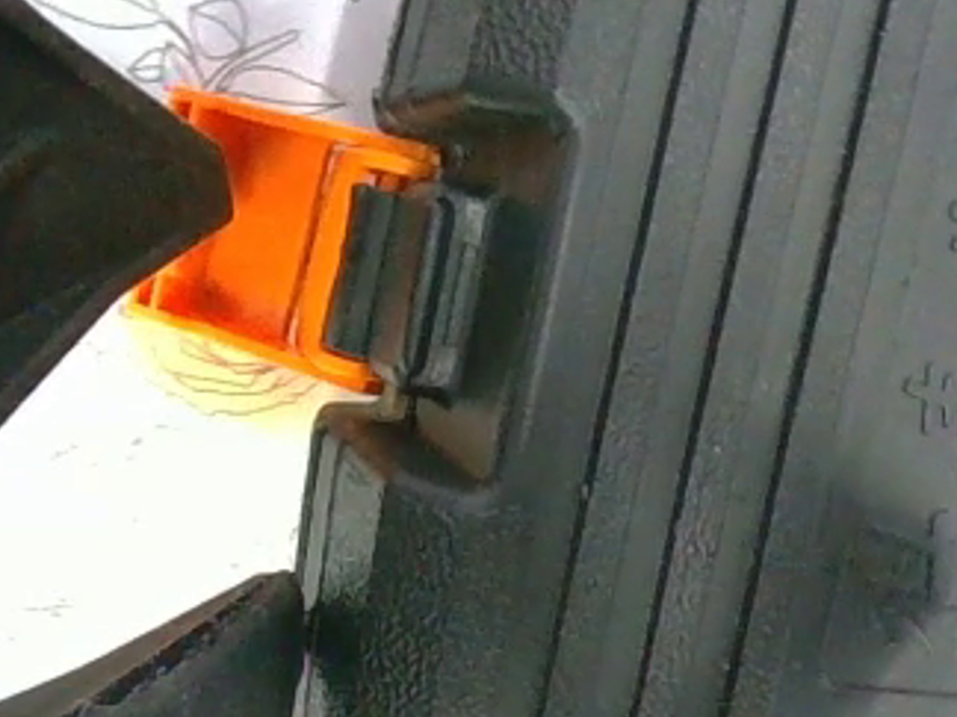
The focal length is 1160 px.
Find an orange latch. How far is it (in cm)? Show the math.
Location: (252, 290)
Endpoints: (244, 349), (308, 118)
Apparent size = sqrt((308 - 244)^2 + (349 - 118)^2) = 240 px
Actual size: about 3.2 cm
Depth = focal length * actual size / apparent size = 1160 * 3.2 / 240 = 15.5 cm
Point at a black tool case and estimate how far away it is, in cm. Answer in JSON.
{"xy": [902, 104], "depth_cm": 13.3}
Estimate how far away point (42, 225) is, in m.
0.140
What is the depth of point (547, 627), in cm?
12.8
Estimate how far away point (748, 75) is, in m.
0.125
